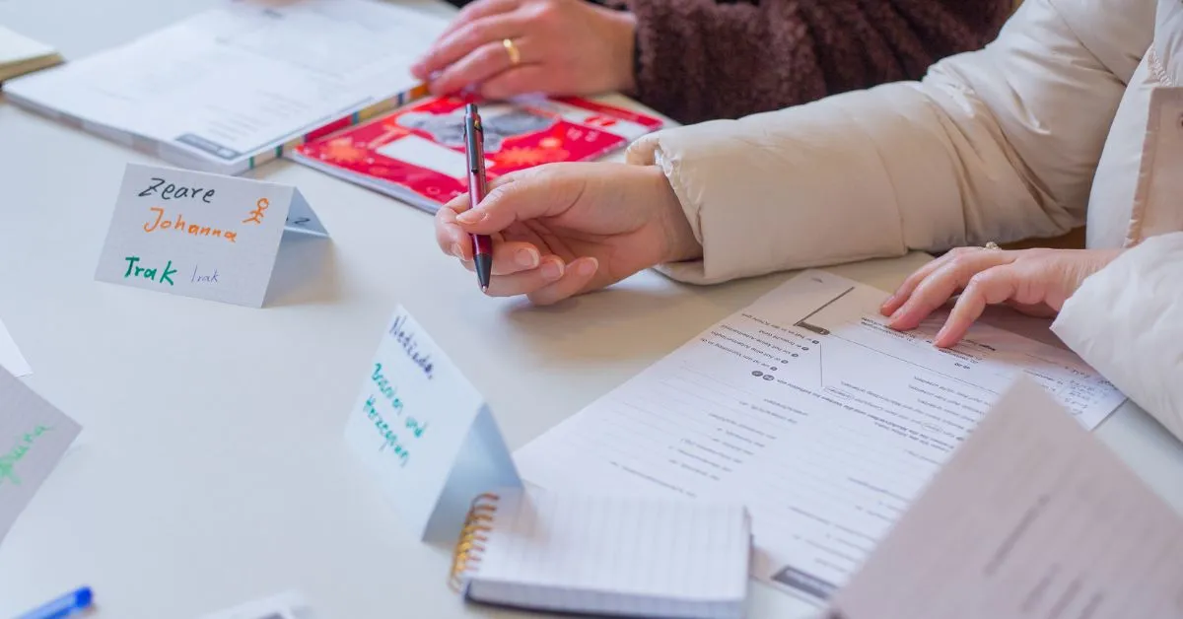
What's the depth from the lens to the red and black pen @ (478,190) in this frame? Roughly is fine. 4 ft
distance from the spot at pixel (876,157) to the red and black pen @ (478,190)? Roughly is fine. 1 ft
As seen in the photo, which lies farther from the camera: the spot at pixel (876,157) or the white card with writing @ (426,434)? the spot at pixel (876,157)
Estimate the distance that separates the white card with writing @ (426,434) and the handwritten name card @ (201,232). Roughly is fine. 1 ft
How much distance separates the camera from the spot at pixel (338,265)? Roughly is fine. 4 ft
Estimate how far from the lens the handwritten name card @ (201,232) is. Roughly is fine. 4 ft
